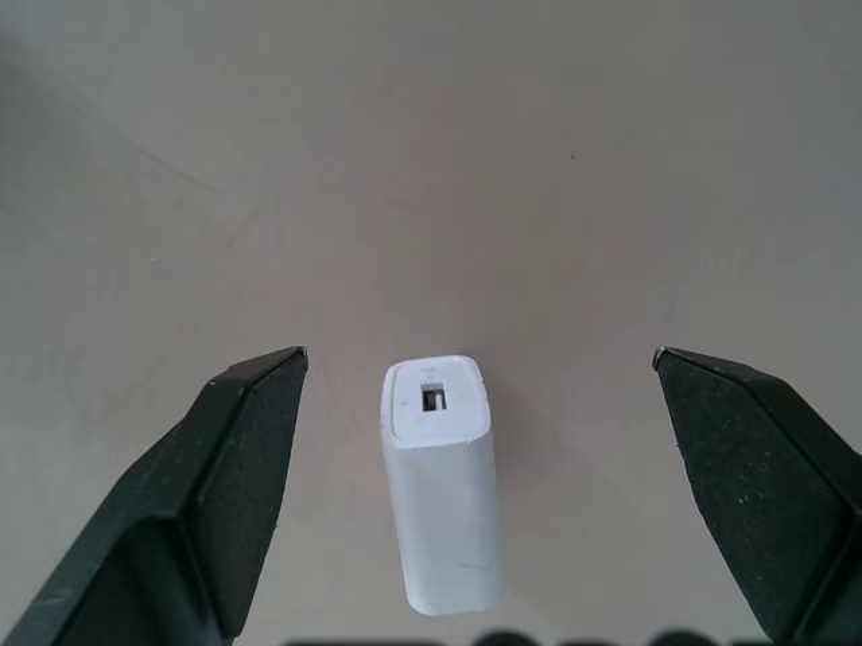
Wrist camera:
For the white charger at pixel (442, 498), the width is 21 millimeters.
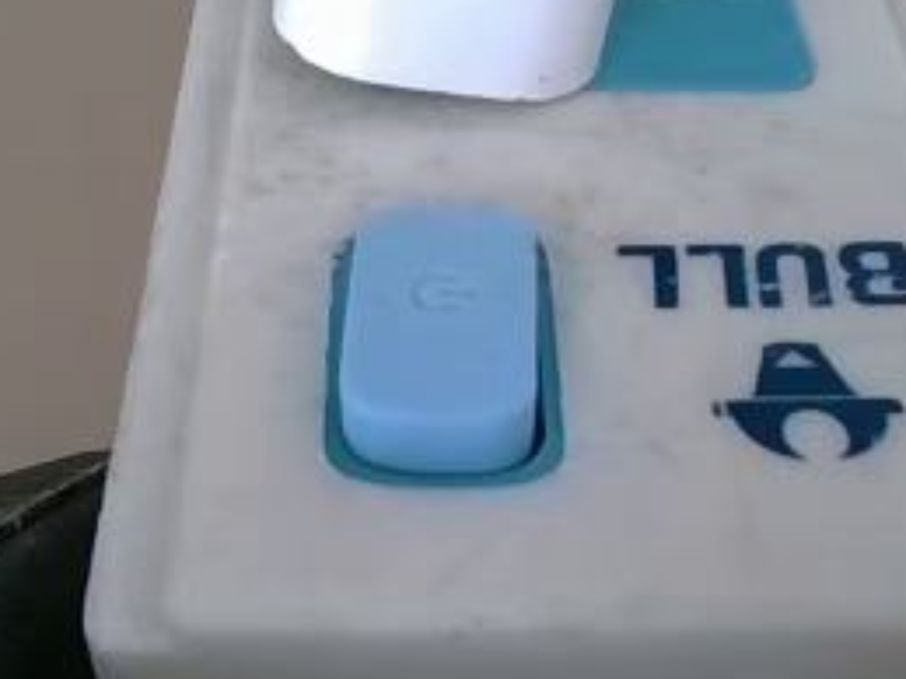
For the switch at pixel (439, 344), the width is 11 millimeters.
